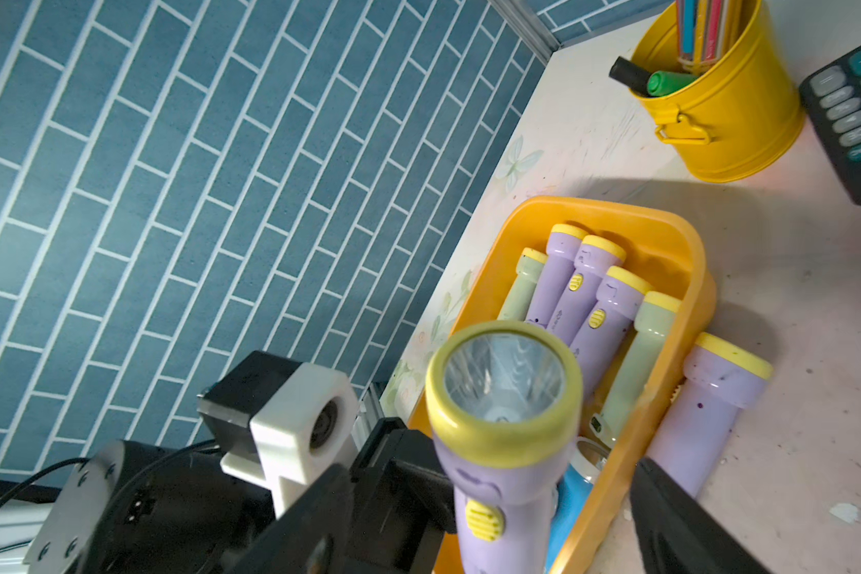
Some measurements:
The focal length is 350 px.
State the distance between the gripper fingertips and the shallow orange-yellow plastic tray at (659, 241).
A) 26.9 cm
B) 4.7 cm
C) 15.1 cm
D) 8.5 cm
A) 26.9 cm

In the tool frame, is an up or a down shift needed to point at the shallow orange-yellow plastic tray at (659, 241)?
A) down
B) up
A) down

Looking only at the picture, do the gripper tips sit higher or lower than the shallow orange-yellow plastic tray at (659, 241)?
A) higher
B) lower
B) lower

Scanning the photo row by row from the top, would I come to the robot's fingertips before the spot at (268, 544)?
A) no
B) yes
B) yes

